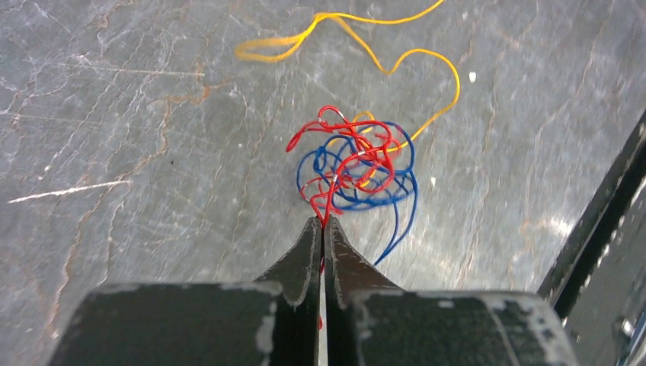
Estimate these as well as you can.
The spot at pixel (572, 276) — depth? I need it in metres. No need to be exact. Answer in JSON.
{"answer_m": 0.27}
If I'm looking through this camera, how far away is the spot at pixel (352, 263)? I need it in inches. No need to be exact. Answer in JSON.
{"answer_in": 4}
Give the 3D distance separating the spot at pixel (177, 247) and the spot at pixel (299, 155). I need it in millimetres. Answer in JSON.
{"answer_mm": 104}
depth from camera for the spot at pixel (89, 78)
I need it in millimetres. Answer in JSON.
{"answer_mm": 220}
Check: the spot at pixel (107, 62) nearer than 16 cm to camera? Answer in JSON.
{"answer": false}
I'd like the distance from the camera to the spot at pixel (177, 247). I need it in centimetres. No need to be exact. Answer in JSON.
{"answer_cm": 22}
